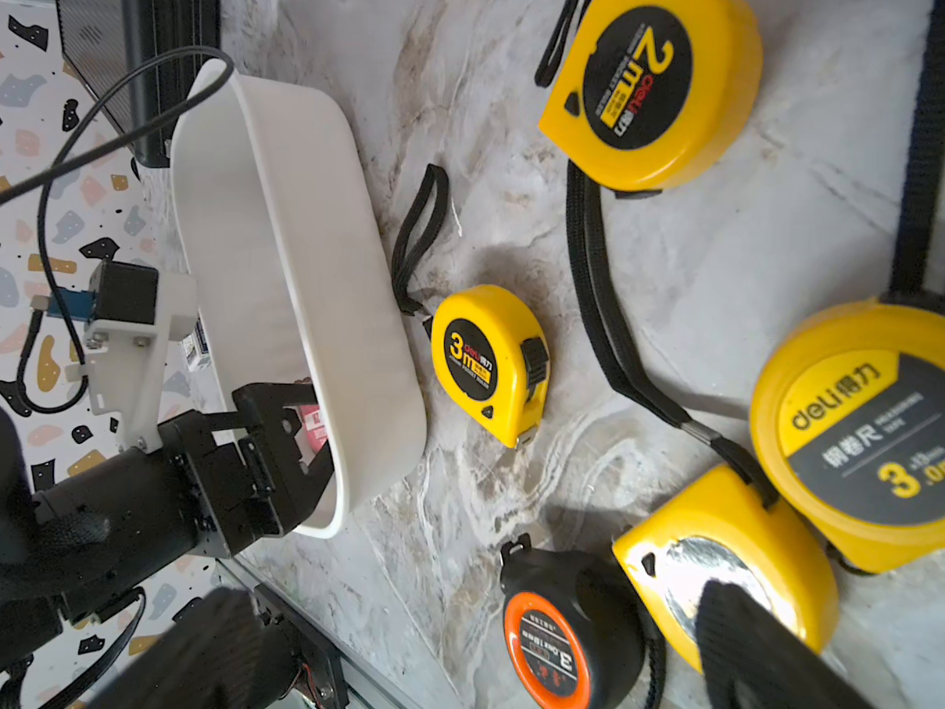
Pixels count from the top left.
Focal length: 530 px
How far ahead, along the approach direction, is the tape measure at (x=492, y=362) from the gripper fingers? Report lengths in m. About 0.120 metres along the axis.
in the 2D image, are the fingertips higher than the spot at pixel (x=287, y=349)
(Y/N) N.
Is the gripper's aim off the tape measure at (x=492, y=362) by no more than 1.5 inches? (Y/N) Y.
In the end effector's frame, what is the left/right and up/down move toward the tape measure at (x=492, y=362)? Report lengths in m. Go 0.004 metres to the right and 0.024 metres down.
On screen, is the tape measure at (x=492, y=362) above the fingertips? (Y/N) Y.
